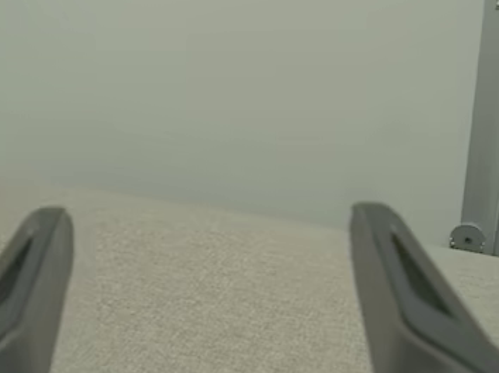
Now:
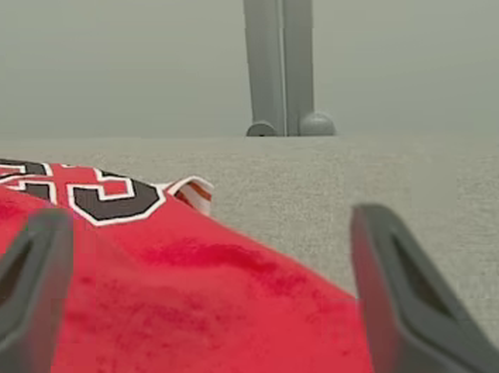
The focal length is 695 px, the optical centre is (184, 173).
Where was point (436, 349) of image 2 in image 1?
on the gripper
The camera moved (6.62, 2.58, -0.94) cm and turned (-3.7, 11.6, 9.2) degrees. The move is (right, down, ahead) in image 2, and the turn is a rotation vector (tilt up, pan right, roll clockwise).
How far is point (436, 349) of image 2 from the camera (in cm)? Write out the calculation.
Match in image 1: it moves with the camera, so can't triangulate
Estimated depth ≈ 8.2 cm
